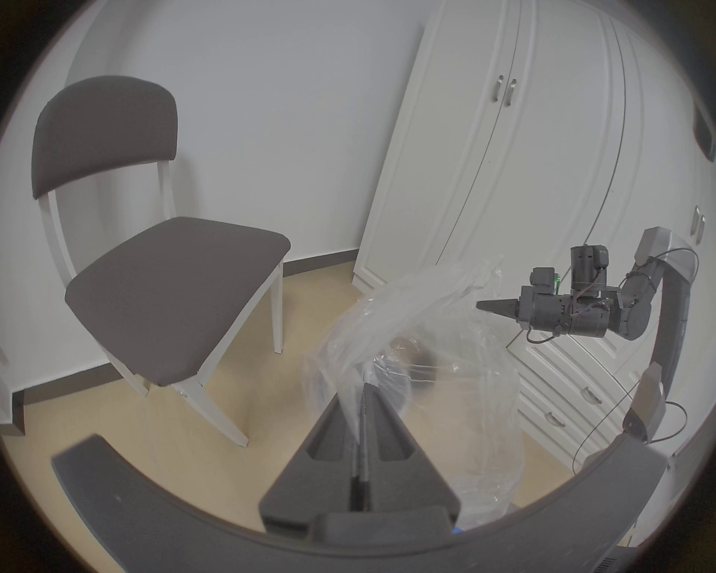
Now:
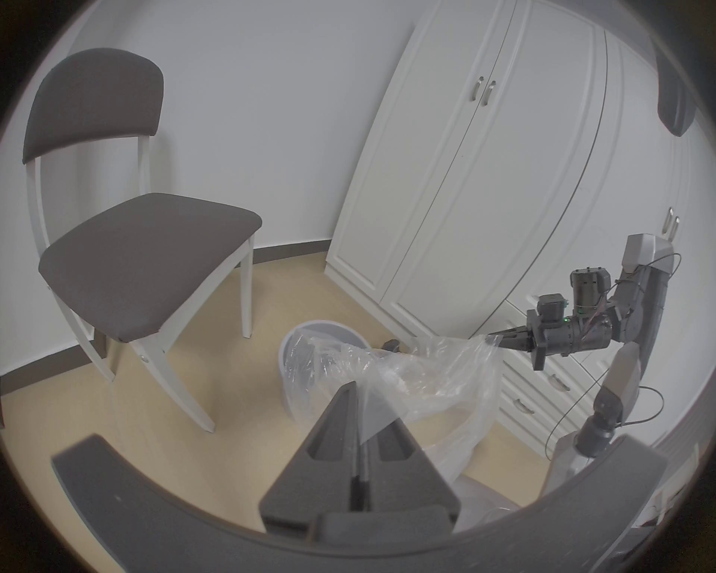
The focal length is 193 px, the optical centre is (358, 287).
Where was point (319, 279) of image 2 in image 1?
[347, 290]
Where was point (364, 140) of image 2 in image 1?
[385, 147]
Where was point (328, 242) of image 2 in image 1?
[355, 252]
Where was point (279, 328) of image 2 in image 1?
[310, 342]
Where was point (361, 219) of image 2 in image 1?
[387, 230]
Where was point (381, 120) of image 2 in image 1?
[402, 127]
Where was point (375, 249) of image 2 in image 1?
[403, 260]
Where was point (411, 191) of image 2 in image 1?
[438, 200]
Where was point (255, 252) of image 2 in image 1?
[284, 267]
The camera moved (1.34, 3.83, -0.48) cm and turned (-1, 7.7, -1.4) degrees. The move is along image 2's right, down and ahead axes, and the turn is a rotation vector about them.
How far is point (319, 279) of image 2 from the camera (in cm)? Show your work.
Same point in image 1: (347, 290)
Lens distortion: small
With the camera's turn undone = (347, 290) rotated by (1, -7.7, 1.4) degrees = (321, 286)
Parallax in y = 286 - 279 = 7 px, too small to triangulate
Depth ≈ 105.8 cm
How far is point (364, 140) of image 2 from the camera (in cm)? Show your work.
Same point in image 1: (385, 147)
Lens distortion: too large to triangulate
Depth ≈ 94.1 cm
